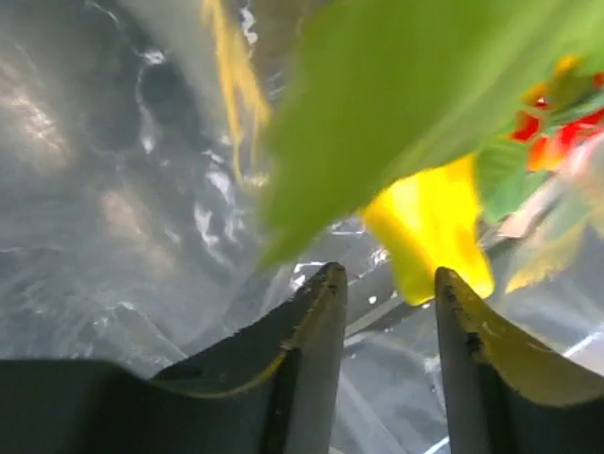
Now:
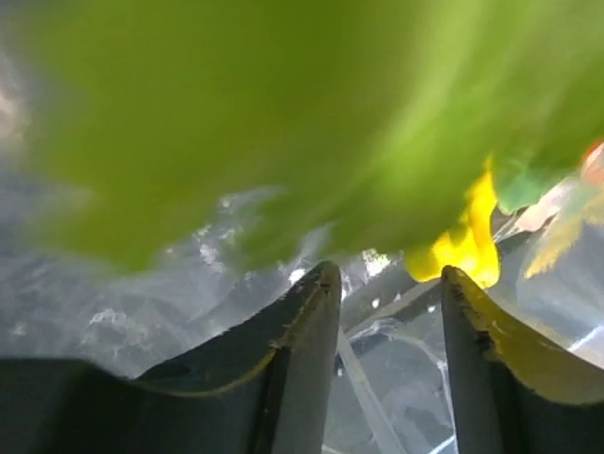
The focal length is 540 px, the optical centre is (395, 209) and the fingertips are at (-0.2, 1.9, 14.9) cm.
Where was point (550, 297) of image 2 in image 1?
[537, 303]
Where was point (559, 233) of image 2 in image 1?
[553, 242]
